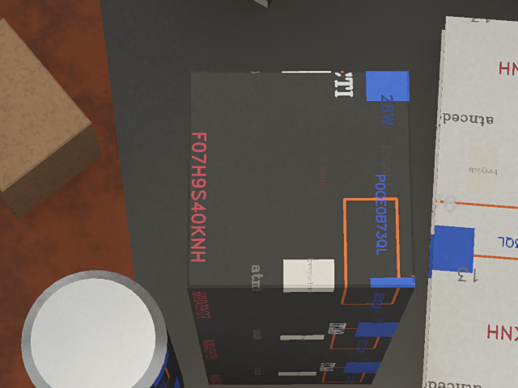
(1) i need the depth for the spot at (288,115)
In centimetres, please.
Solution: about 50.8 centimetres
(2) Distance of the box @ (299,223) from the lens in centimetres?
Solution: about 49.9 centimetres
(3) I'd like to know the distance between the box @ (299,223) and the spot at (288,115). In centimetres, please.
Solution: about 3.6 centimetres
(4) Could you tell me how far apart the spot at (264,238) and the spot at (312,10) really are in centimetres?
Solution: about 26.5 centimetres
(5) Which has the larger distance to the camera, the spot at (384,322) or the spot at (141,137)?
Solution: the spot at (141,137)
(6) The spot at (352,352) vs the spot at (312,10), which is nearer the lens?
Solution: the spot at (352,352)
(7) Camera-to-spot at (304,55) range in centimetres?
Solution: about 73.6 centimetres
(8) Depth to the spot at (264,238), please. In centimetres, please.
Solution: about 49.7 centimetres
